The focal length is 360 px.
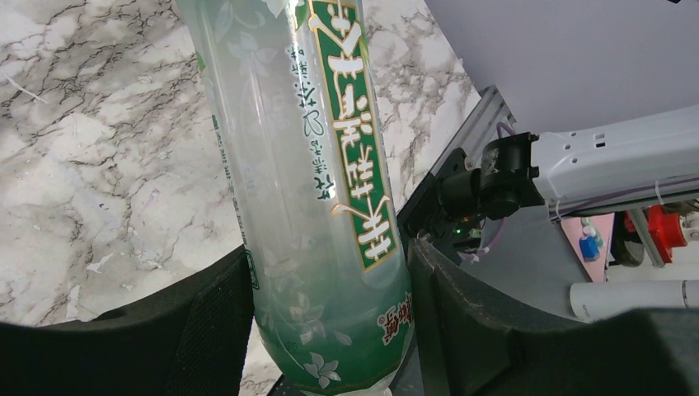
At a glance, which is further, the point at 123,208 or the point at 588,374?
the point at 123,208

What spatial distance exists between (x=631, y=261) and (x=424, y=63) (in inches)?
50.26

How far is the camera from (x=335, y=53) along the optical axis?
0.11 m

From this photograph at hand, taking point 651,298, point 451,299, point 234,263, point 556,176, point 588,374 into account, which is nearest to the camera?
point 588,374

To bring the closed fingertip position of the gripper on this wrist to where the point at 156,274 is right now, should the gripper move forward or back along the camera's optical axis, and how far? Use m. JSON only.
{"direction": "forward", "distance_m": 0.132}

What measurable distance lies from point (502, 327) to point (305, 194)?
64 mm

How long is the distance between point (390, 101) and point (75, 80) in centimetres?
35.7

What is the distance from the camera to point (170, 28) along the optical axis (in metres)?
0.33

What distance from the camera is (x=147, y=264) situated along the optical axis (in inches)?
11.00

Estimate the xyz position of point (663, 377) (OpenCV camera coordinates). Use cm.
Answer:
(2.9, 1.7, 3.4)

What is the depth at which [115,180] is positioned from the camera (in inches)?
10.90

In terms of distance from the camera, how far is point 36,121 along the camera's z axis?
0.25 m

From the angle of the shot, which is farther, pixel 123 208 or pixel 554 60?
pixel 554 60

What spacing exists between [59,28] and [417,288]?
13.09 inches

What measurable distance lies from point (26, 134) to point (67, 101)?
37 millimetres

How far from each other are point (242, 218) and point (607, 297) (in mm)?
774

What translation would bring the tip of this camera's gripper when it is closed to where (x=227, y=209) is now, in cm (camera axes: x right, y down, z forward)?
(-10.7, -1.2, 17.9)

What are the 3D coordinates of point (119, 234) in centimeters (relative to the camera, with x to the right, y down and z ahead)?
(-17.9, 2.5, 27.1)

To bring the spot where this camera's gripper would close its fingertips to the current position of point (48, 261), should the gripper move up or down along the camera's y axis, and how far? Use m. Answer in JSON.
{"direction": "down", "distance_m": 0.022}

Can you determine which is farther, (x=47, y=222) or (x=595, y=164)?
(x=595, y=164)

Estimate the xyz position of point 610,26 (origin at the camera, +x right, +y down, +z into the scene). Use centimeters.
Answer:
(39.9, -27.2, 54.7)

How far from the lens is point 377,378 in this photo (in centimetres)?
11.3

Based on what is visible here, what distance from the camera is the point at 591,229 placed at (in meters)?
0.83

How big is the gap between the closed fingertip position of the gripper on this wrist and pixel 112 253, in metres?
0.21

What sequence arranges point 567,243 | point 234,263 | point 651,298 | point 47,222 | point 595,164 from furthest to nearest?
1. point 567,243
2. point 651,298
3. point 595,164
4. point 47,222
5. point 234,263

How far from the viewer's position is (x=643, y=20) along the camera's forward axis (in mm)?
523

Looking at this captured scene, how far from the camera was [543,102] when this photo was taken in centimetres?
67.3
